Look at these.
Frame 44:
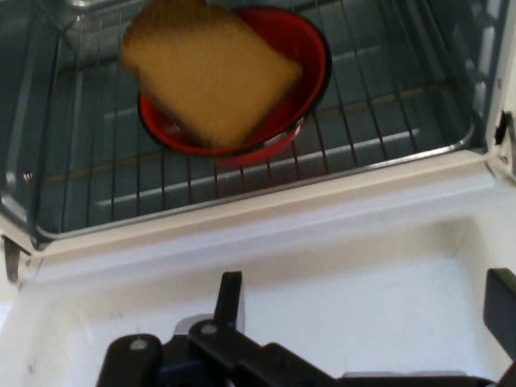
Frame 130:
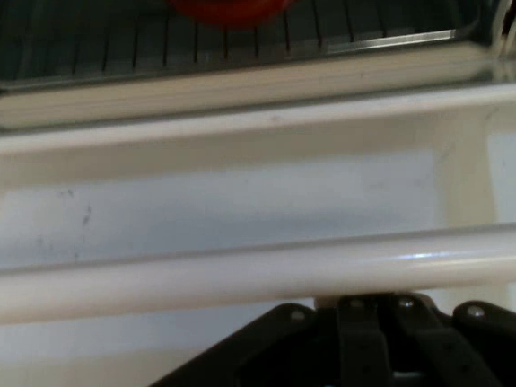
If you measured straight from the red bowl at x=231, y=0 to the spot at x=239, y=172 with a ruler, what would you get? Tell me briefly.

It's about 122 mm.

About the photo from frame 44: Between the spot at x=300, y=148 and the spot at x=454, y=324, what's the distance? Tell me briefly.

My estimate is 198 mm.

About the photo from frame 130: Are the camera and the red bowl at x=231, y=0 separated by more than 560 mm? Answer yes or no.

No

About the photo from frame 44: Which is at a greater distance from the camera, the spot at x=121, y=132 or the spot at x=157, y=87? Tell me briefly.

I think the spot at x=121, y=132.

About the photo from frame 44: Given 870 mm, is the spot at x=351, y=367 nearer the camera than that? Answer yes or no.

Yes

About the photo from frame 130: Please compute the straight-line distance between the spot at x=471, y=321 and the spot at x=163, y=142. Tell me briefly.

It comes to 333 mm.

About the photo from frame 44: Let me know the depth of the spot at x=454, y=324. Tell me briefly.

Roughly 398 mm from the viewpoint.

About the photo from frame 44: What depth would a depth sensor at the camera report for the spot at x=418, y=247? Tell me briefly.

428 mm or so.

